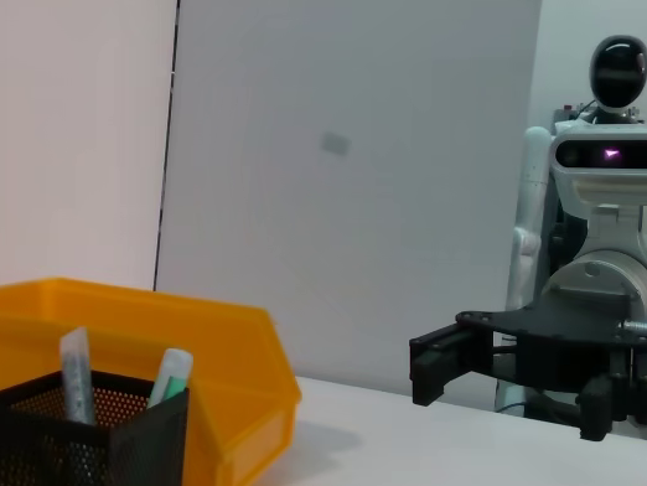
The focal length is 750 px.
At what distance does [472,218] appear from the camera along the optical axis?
79.6 centimetres

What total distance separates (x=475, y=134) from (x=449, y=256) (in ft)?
0.43

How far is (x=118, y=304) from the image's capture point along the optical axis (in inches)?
23.11

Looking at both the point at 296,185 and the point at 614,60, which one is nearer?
the point at 296,185

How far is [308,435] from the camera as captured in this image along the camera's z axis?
2.162ft

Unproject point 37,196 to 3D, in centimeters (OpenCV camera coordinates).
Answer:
(-25.5, -4.2, 68.6)

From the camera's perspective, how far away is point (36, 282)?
58.7 centimetres

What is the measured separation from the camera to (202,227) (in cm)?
87.5

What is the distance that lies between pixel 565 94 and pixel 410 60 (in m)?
2.04

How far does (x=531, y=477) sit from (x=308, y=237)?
0.36m

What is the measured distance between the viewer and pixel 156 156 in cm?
86.1

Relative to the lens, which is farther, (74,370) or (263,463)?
(263,463)

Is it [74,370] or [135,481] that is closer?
[135,481]

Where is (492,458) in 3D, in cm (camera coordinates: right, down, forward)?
(14.4, 18.3, 64.4)

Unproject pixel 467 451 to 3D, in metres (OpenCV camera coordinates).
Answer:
(0.125, 0.181, 0.656)

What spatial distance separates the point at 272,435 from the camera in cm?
51.5

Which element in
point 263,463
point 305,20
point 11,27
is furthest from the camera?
point 305,20

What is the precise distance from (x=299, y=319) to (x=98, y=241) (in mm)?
232

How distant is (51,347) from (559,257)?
7.015 feet

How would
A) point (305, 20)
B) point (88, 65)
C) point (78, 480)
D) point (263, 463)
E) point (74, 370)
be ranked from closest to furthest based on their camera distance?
point (78, 480)
point (74, 370)
point (263, 463)
point (88, 65)
point (305, 20)

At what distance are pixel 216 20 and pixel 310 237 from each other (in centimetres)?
26.7

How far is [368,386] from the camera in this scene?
0.83 meters

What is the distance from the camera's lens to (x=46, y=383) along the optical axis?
389mm
